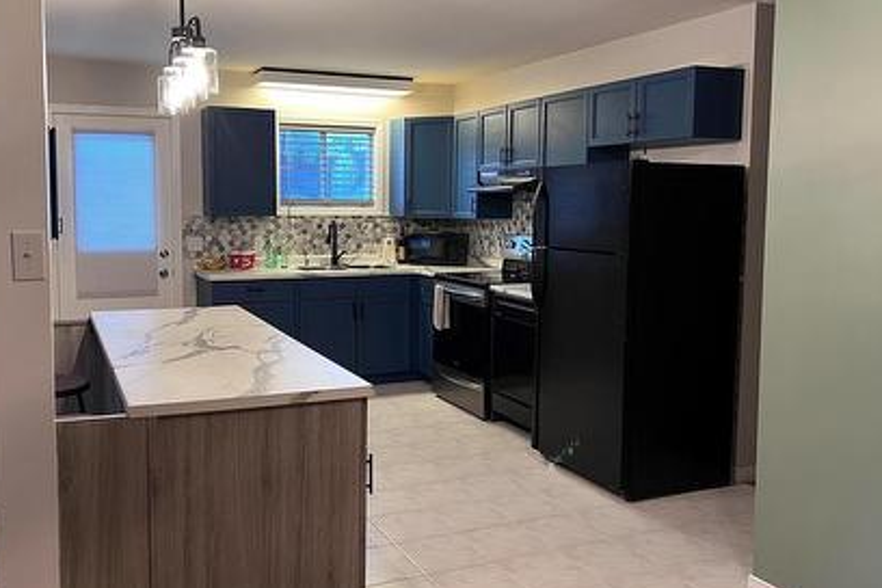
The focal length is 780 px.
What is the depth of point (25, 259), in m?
1.850
